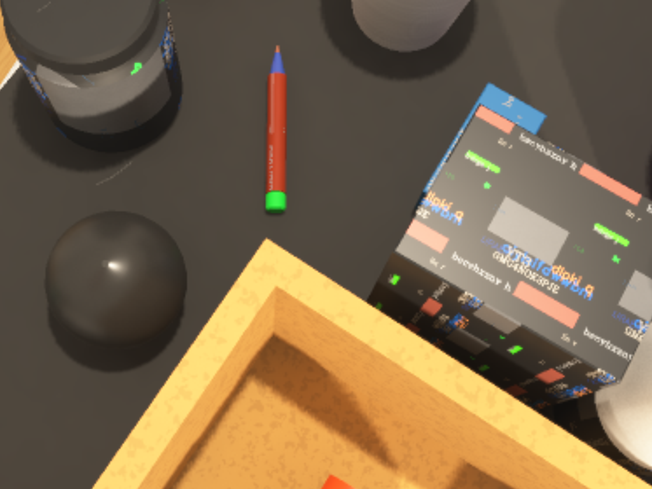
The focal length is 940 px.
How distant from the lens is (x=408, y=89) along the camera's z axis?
1.724 feet

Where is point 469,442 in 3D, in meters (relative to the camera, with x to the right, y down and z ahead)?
(0.064, 0.089, 0.421)

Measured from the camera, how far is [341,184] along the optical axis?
509 mm

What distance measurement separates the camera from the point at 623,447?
0.37 meters

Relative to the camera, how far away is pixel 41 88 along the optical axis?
1.435 ft

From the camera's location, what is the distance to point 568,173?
348 millimetres

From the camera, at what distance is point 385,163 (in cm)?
51.3

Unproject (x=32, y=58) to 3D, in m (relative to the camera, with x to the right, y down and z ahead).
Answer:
(-0.128, -0.081, 0.413)

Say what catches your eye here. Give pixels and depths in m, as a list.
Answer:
- pen [277, 137]: 0.502 m

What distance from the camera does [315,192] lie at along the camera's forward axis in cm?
50.6

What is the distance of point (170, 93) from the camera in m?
0.48
